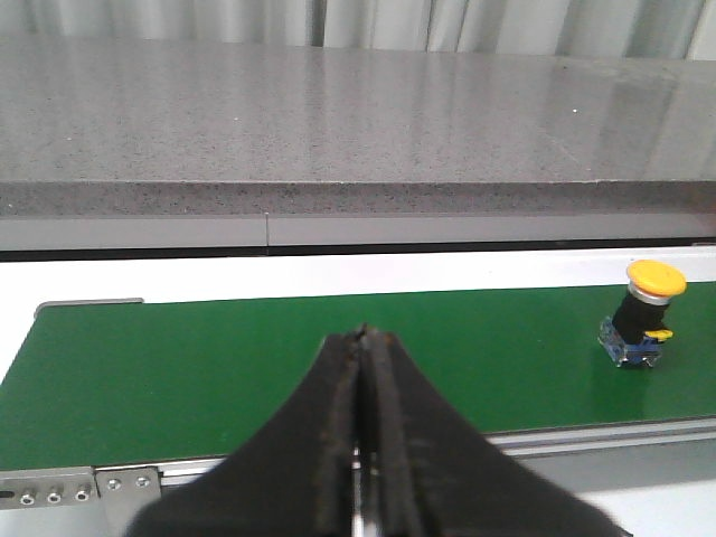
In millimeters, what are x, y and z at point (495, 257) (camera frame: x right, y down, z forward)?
(162, 17, 652)

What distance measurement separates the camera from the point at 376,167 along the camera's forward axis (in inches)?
24.46

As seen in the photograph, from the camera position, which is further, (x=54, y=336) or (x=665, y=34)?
(x=665, y=34)

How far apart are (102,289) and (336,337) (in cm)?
51.1

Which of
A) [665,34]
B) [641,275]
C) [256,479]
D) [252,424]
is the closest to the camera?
[256,479]

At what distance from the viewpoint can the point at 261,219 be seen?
1.992 ft

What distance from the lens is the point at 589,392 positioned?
381 mm

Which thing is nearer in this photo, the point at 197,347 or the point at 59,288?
the point at 197,347

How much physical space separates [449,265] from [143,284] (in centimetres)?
33.2

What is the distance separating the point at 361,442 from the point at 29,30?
121.3cm

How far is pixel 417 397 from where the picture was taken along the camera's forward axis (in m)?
0.087

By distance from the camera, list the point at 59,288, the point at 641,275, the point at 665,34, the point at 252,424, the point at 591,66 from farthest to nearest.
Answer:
the point at 665,34
the point at 591,66
the point at 59,288
the point at 641,275
the point at 252,424

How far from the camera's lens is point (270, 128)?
701mm

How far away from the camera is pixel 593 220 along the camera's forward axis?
669 millimetres

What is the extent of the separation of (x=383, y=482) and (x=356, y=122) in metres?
0.695

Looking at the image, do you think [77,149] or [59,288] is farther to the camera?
[77,149]

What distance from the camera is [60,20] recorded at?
3.414 feet

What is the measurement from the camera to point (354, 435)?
8.9cm

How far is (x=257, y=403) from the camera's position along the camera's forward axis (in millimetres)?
358

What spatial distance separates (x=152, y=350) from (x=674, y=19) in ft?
4.187

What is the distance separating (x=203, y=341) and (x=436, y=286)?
0.278 m

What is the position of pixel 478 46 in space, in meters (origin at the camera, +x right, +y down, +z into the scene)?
(0.253, -0.418, 1.170)

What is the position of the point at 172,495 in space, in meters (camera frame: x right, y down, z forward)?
(-0.021, 0.028, 0.061)
